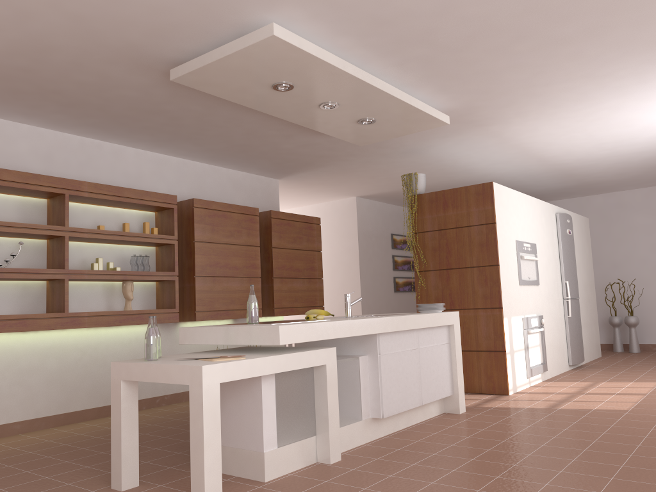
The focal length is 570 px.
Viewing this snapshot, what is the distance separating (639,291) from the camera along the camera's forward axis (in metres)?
8.33

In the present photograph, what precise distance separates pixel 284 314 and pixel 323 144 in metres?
2.00

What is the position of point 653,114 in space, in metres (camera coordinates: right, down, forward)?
(2.98, -1.20, 5.21)

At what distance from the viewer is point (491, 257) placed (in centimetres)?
538

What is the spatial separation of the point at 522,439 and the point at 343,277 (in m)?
5.14

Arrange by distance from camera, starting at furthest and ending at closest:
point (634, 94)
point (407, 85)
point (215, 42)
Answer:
point (634, 94) > point (407, 85) > point (215, 42)

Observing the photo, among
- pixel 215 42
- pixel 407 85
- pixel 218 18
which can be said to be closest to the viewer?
pixel 218 18

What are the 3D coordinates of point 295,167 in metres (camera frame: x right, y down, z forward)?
(-0.37, -0.91, 6.57)

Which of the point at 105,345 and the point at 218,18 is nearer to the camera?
the point at 218,18

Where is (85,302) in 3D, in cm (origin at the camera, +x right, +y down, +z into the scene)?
(-209, 49, 490)

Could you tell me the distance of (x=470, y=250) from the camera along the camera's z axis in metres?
5.51

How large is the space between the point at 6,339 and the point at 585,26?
4.66m

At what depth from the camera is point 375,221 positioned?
29.1 feet

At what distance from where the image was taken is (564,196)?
367 inches

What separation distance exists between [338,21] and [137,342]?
3.55 metres

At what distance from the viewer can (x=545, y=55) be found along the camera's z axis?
3819mm

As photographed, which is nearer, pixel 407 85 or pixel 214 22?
pixel 214 22

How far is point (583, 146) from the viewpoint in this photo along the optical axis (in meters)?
6.20

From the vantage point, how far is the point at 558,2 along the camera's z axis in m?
3.14

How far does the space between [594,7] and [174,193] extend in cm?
414

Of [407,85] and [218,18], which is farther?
[407,85]

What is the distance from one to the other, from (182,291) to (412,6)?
3595 mm

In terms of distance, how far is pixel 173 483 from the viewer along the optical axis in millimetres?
2965
